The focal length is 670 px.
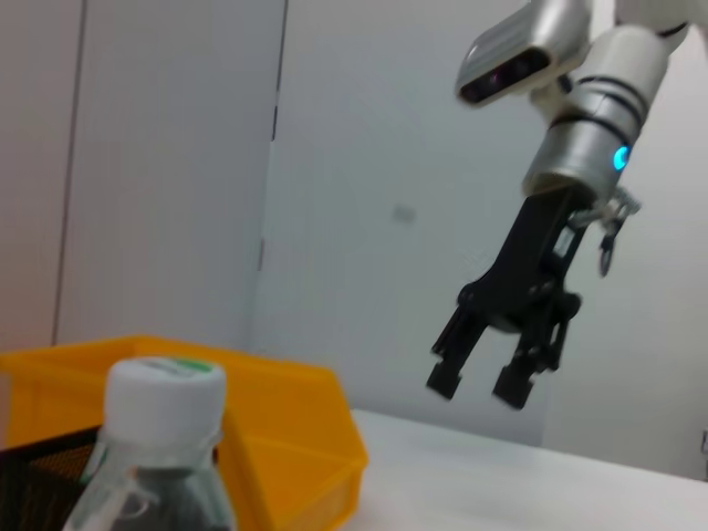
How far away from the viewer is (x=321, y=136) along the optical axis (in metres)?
0.903

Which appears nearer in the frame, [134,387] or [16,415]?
[134,387]

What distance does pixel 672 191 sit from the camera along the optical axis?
241.1cm

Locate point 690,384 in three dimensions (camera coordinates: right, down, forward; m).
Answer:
(1.207, 0.409, 2.389)

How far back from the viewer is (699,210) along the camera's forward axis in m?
2.388

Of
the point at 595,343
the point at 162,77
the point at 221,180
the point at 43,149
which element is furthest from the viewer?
the point at 595,343

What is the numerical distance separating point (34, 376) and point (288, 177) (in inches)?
21.34

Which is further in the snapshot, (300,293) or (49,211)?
(300,293)

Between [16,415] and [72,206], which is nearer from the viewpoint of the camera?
[16,415]

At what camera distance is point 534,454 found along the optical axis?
2.446 ft

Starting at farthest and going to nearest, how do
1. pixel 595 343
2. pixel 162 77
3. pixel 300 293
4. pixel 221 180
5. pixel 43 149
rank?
pixel 595 343
pixel 300 293
pixel 221 180
pixel 162 77
pixel 43 149

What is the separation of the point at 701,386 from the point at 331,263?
1991mm

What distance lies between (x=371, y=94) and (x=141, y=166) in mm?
359

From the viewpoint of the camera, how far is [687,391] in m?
2.392

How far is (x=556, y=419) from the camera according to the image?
2522 mm

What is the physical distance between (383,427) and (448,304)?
0.176 meters

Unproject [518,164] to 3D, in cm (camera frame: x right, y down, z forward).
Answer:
(20.9, -12.7, 82.6)

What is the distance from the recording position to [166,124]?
67.1 cm

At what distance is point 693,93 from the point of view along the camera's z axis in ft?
7.785

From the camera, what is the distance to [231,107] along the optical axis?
802mm

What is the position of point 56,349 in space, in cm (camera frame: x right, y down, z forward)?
(-20.2, 5.6, 47.4)

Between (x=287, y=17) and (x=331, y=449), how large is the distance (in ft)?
2.115

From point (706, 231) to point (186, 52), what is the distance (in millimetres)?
2210
